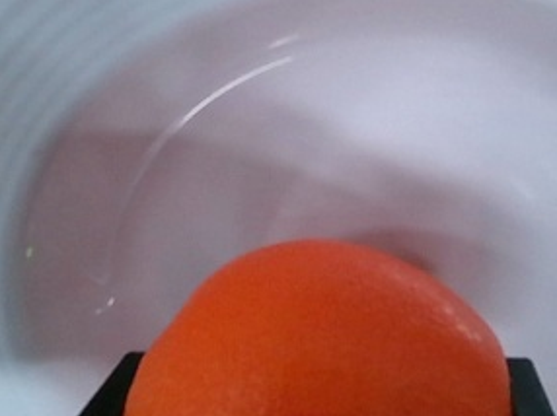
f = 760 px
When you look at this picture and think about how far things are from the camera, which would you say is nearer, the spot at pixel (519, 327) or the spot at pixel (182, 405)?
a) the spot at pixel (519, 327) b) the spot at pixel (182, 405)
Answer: b) the spot at pixel (182, 405)
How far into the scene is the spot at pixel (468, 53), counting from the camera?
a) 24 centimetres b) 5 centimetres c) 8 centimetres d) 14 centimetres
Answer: d) 14 centimetres
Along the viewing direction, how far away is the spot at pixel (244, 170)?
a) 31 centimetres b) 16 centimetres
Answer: b) 16 centimetres
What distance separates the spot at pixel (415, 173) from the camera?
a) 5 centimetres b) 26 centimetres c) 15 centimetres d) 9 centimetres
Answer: c) 15 centimetres
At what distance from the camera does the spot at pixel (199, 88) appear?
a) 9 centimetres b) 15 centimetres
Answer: b) 15 centimetres
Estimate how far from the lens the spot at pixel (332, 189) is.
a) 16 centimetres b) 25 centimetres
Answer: a) 16 centimetres
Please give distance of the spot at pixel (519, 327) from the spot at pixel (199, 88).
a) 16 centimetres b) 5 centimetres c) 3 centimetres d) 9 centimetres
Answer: d) 9 centimetres
